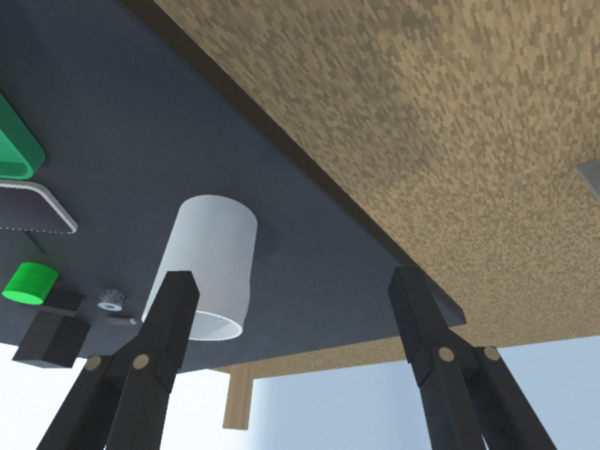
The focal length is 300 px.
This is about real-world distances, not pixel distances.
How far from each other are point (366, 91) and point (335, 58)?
168mm

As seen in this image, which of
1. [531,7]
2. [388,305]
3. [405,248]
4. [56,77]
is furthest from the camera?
[405,248]

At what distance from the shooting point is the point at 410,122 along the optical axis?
1.191m

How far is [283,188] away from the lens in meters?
0.263

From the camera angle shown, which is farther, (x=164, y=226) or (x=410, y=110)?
(x=410, y=110)

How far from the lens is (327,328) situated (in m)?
0.569

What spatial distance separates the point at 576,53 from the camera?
0.970 meters

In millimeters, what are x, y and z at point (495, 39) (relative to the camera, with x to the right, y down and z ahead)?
(616, -583, 944)

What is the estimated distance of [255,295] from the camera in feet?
1.487

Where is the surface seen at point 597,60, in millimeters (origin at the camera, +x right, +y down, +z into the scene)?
(978, -540, 985)

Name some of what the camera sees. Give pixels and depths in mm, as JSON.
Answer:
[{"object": "mug", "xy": [214, 262], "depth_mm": 235}, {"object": "gear", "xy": [112, 299], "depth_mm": 441}, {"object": "cylinder", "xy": [31, 283], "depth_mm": 377}, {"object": "block", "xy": [58, 303], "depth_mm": 447}, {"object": "plug", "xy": [122, 320], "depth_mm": 540}]

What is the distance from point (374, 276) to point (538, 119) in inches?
48.45

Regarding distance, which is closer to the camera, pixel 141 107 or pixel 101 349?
pixel 141 107

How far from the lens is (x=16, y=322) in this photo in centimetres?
59.3

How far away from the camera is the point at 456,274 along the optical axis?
86.53 inches

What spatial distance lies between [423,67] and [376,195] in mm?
650

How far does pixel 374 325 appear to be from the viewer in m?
0.548

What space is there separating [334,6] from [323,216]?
0.874 m
